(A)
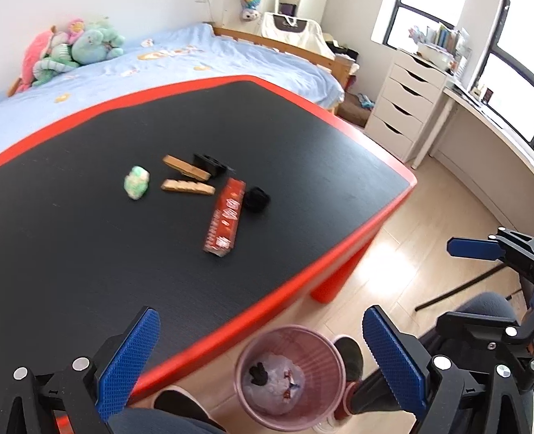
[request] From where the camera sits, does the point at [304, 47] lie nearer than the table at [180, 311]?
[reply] no
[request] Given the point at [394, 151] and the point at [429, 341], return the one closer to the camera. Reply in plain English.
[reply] The point at [429, 341], it seems.
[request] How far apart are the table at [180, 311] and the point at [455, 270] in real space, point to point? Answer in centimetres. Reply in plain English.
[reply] approx 121.3 centimeters
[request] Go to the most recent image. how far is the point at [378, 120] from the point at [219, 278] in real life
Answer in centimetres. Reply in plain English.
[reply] approx 162.3 centimeters
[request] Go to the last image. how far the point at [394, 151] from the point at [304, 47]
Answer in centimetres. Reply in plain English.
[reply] About 95.9 centimeters, straight-line.
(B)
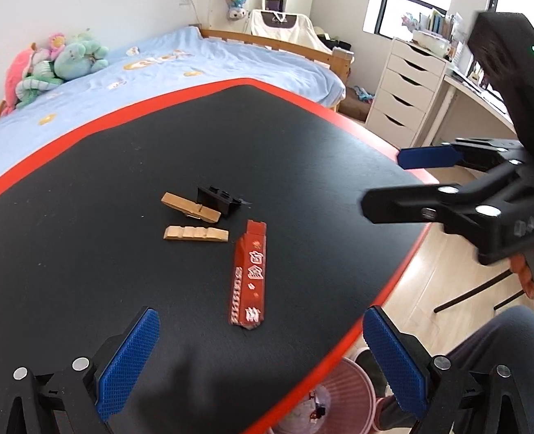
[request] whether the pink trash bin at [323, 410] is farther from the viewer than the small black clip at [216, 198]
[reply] yes
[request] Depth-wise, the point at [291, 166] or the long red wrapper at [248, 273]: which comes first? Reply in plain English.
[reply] The long red wrapper at [248, 273] is closest.
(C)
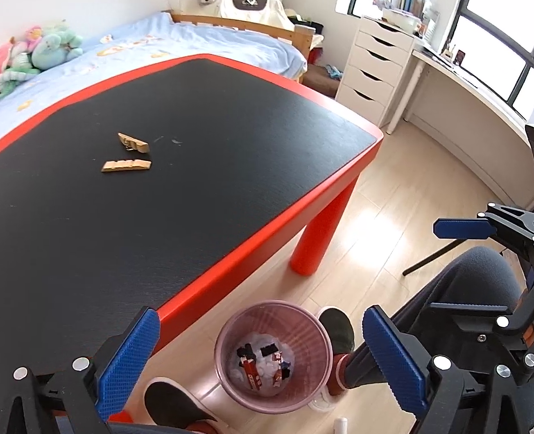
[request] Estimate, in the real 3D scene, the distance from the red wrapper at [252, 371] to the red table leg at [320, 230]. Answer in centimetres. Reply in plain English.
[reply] Straight line: 36.3 centimeters.
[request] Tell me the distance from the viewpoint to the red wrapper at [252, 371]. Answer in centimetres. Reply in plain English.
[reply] 49.2 centimeters or so.
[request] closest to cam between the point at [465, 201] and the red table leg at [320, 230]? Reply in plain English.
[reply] The red table leg at [320, 230] is nearer.
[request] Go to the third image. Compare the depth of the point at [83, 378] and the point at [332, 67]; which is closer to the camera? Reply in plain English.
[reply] the point at [83, 378]
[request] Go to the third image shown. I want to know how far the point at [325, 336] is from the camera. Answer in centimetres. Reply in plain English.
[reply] Estimated at 41.4 centimeters.
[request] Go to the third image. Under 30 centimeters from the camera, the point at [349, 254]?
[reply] no
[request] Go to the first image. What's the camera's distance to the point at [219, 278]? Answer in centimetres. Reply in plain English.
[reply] About 21.1 centimeters from the camera.
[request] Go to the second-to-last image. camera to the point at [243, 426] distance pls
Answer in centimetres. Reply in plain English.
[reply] Its depth is about 12.4 centimeters.
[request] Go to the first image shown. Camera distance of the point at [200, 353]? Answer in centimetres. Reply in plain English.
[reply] Close to 16.6 centimeters.
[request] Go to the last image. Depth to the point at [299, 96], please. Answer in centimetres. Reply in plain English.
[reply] Depth: 41.7 centimeters.
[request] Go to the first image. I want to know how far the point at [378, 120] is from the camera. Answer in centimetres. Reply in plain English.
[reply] That's 146.0 centimeters.
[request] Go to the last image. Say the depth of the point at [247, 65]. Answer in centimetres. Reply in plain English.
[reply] Somewhere near 50.7 centimeters.
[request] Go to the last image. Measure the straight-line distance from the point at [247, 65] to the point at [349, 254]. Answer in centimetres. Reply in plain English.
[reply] About 63.6 centimeters, straight-line.
